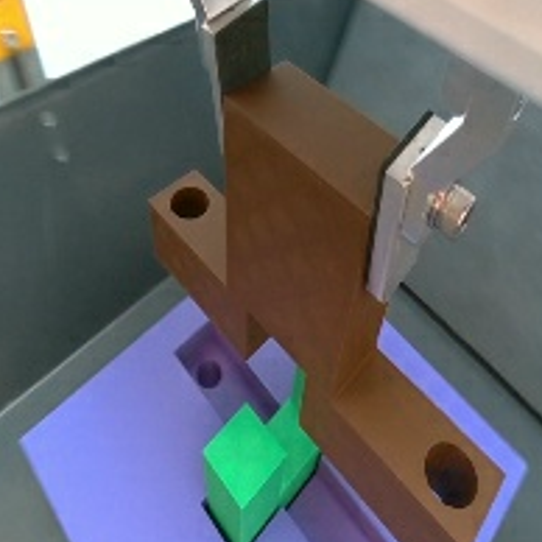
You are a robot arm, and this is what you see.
Q1. From where this photo was taken, how far away is pixel 171,462, in cm? Format: JSON
A1. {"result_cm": 26.5}

Q2. How far does the camera sit from pixel 403,258, in cm? Format: JSON
A2. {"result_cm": 12.2}

Q3. How far into the scene is pixel 336,476, counting from the camera, in cm? Format: JSON
A3. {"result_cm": 26.9}

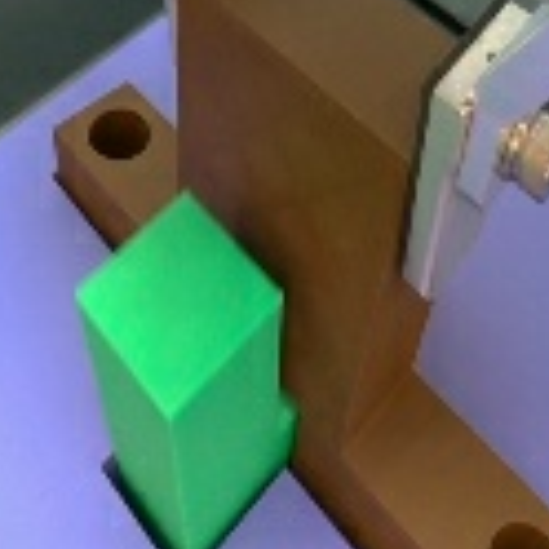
Q4. From where this photo was taken, how far away is pixel 126,148, in cm? Format: JSON
A4. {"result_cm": 23.0}

Q5. How far does the camera sit from pixel 325,223, in cm? Format: JSON
A5. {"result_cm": 13.5}

Q6. How far into the scene is pixel 515,480, counting from the camera, in cm? Format: JSON
A6. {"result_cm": 16.5}

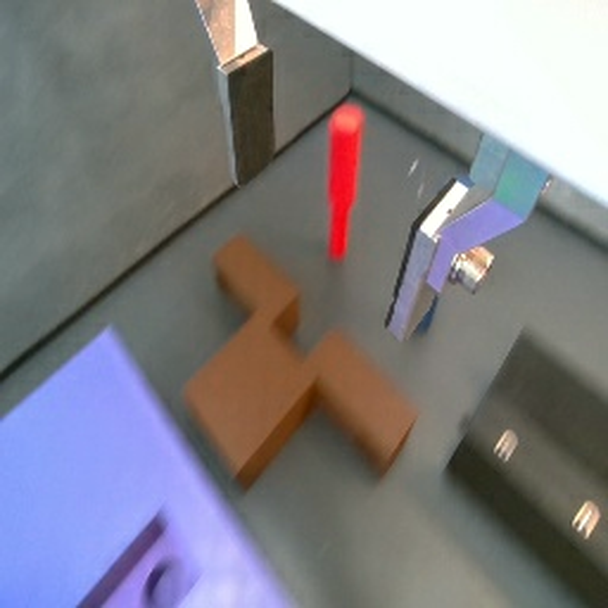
Q7. From where this photo was taken, how far away is pixel 440,298, in cm? Format: JSON
A7. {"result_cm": 31.5}

Q8. How far does the camera sit from pixel 48,497, in cm? Format: JSON
A8. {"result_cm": 19.2}

Q9. How far into the scene is pixel 167,214, counting from the camera, in cm? Format: JSON
A9. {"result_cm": 34.5}

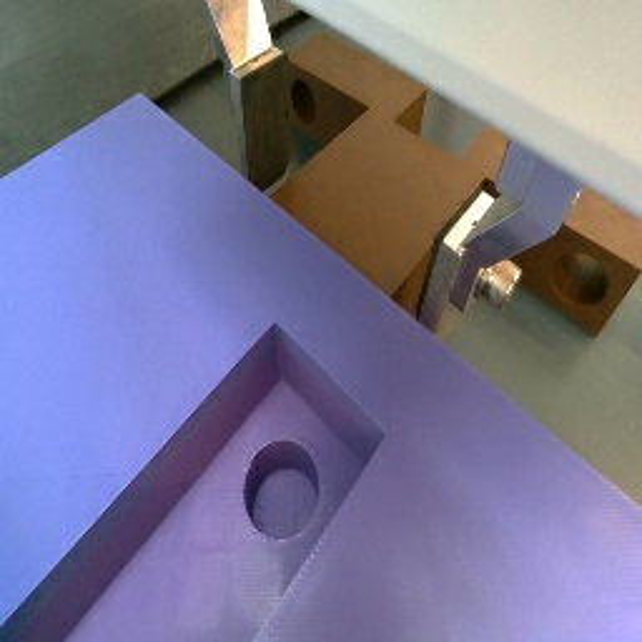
Q10. From where this photo was taken, how far away is pixel 573,557, in cm? Format: JSON
A10. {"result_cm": 7.1}

Q11. How far does the camera sit from pixel 274,377, in cm? Format: JSON
A11. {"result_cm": 11.0}

Q12. How far into the scene is pixel 176,357, counting from the camera, in cm? Format: JSON
A12. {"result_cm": 9.3}

